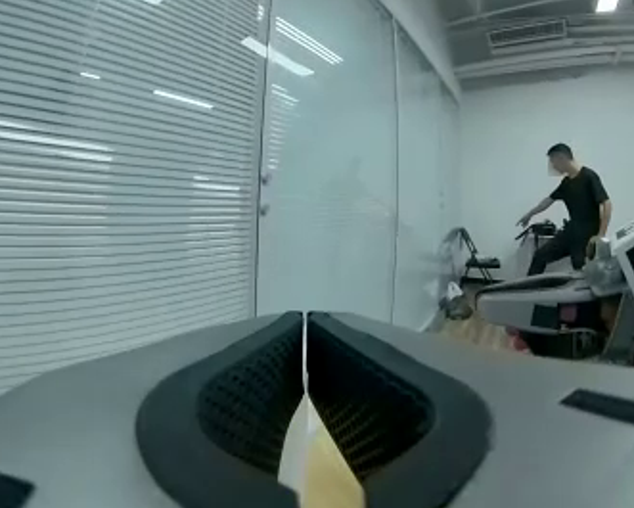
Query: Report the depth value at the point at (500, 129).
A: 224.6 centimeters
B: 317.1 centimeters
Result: B: 317.1 centimeters
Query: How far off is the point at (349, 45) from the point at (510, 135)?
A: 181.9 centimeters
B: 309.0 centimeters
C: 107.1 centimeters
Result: B: 309.0 centimeters
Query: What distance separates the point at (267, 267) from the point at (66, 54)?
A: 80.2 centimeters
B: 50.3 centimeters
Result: A: 80.2 centimeters
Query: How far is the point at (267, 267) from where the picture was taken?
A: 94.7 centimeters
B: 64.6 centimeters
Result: A: 94.7 centimeters
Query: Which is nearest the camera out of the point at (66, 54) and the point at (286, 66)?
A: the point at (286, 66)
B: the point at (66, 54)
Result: B: the point at (66, 54)
